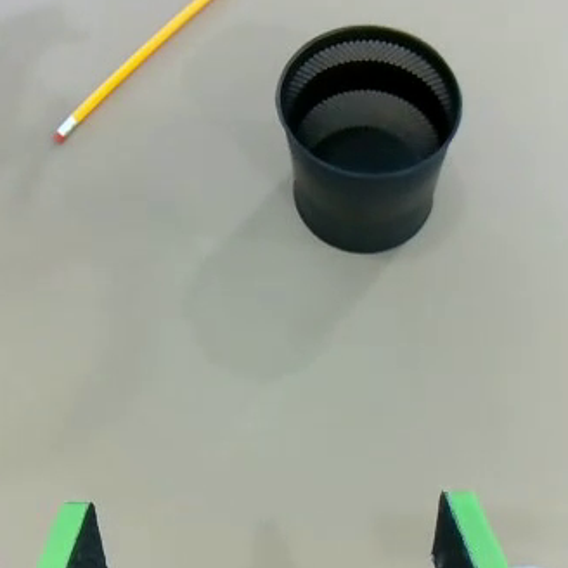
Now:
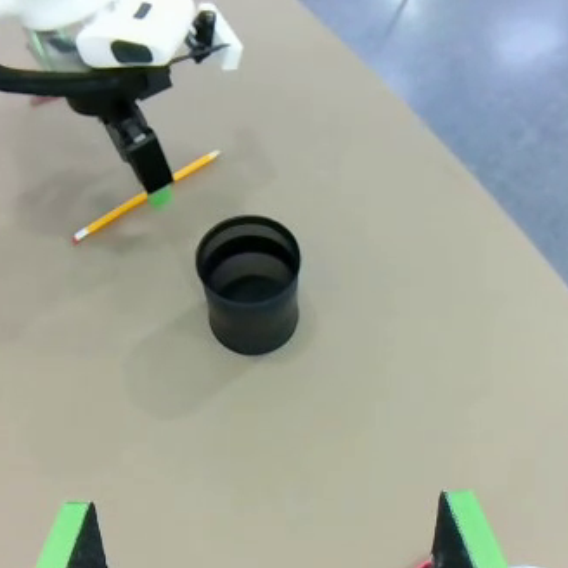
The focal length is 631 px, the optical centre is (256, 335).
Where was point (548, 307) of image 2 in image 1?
out of view
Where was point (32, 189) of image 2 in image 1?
out of view
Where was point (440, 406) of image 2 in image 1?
out of view
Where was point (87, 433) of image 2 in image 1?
[154, 428]
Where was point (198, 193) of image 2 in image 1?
[227, 31]
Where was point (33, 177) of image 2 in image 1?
out of view
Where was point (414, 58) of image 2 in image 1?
out of view
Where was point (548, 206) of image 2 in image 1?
out of view
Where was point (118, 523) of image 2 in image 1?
[238, 557]
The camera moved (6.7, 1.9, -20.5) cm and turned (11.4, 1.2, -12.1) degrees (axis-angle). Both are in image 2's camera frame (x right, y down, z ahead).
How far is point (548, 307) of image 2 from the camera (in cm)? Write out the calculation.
In image 1: out of view, so can't triangulate
Estimated depth ≈ 56.6 cm
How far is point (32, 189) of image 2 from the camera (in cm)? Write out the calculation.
In image 1: out of view, so can't triangulate
Estimated depth ≈ 65.2 cm
